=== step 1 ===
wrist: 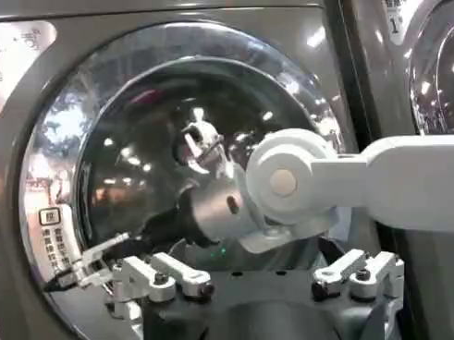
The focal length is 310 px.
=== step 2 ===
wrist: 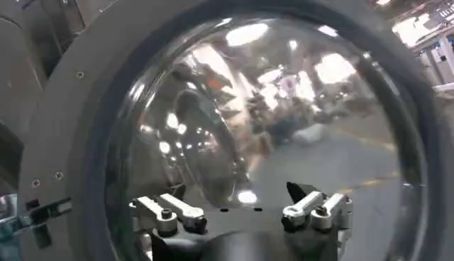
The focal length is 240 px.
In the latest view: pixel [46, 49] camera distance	0.382 meters
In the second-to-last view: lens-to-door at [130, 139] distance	0.470 meters
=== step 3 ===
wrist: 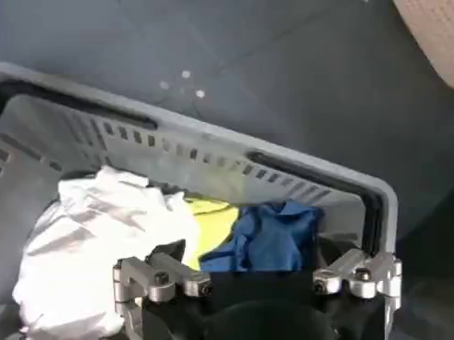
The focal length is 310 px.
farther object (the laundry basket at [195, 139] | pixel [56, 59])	Pixel [56, 59]
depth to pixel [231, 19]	0.660 meters
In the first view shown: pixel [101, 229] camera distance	0.450 meters
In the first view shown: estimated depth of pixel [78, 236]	0.419 meters
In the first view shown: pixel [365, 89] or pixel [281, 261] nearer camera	Pixel [281, 261]
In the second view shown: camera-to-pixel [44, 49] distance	0.379 meters
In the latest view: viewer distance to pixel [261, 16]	0.676 meters
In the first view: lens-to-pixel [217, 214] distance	0.310 meters
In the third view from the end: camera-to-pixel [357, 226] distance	0.658 meters
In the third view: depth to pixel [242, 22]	0.662 meters
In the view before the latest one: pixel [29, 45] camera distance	0.355 meters
